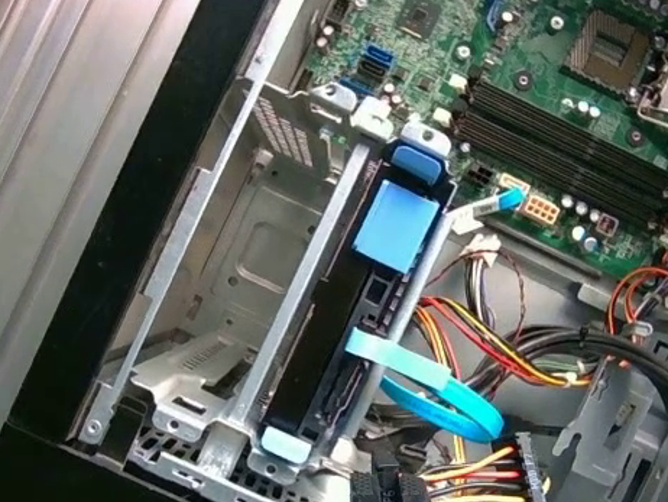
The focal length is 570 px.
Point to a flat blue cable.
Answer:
[459,415]

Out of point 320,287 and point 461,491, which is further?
point 320,287

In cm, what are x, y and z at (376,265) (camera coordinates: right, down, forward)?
(1.5, 0.5, 19.7)

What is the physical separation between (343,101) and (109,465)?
13.9 centimetres

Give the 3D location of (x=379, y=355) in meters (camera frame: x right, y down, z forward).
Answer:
(0.015, 0.034, 0.185)

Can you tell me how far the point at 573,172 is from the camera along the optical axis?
0.328m

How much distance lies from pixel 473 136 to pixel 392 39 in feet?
0.243

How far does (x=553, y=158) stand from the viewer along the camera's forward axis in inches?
12.94

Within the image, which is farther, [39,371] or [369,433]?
[369,433]

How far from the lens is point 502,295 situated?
0.346 metres

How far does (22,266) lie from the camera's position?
1.169ft

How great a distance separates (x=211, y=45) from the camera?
18.0cm

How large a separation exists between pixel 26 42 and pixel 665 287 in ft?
1.337

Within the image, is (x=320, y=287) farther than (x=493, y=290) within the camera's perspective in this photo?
No

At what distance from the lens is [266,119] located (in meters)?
0.256

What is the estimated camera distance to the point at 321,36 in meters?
0.333

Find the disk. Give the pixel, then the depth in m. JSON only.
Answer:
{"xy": [379, 316], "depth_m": 0.198}

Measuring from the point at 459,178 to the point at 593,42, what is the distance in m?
0.114

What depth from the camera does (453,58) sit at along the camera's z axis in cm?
33.7
